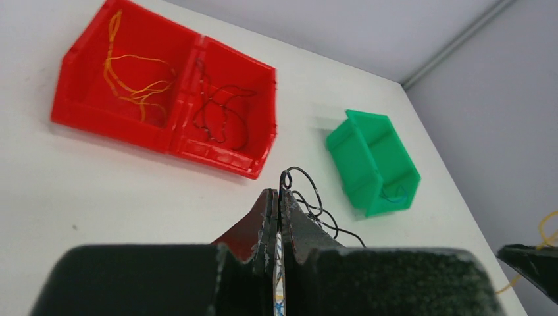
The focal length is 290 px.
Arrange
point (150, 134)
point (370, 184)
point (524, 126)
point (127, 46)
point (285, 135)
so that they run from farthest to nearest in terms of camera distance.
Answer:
point (524, 126), point (285, 135), point (370, 184), point (127, 46), point (150, 134)

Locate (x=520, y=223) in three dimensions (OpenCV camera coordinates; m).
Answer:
(0.559, 0.147, 0.664)

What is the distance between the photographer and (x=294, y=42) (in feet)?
2.285

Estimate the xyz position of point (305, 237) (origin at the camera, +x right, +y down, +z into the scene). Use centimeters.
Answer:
(0.7, 2.2, 8.3)

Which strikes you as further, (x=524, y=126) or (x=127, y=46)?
(x=524, y=126)

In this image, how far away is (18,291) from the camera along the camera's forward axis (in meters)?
0.235

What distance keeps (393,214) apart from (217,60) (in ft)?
1.358

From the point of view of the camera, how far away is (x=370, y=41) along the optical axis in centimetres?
74.6

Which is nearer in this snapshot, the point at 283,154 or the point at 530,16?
the point at 283,154

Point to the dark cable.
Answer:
(287,176)

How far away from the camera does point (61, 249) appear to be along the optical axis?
0.863 feet

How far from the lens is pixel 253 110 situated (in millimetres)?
461

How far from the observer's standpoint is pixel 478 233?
2.195ft

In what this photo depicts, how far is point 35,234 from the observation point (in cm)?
26.0

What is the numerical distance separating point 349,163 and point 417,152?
316 mm

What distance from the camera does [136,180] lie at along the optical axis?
332 mm

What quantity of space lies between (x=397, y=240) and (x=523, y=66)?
55.1 cm

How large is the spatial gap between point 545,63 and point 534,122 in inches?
5.24
